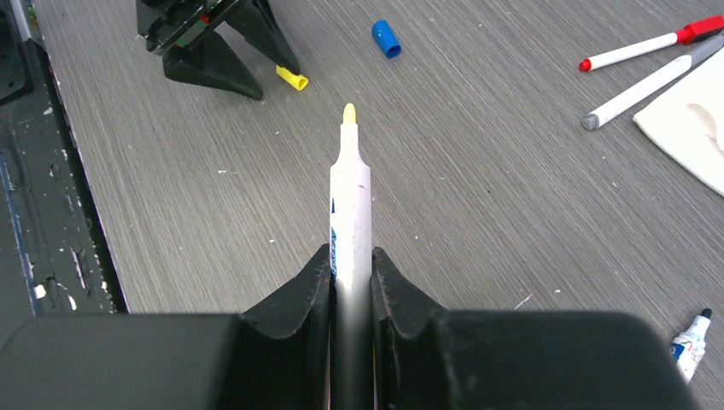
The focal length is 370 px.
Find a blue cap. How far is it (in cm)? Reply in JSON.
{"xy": [383, 33], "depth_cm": 31.5}
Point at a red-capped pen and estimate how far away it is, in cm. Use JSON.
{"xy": [697, 34], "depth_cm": 28.0}
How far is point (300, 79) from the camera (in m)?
0.322
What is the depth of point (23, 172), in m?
0.344
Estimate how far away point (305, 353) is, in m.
0.063
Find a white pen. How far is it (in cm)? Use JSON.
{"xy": [350, 198], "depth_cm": 10.9}
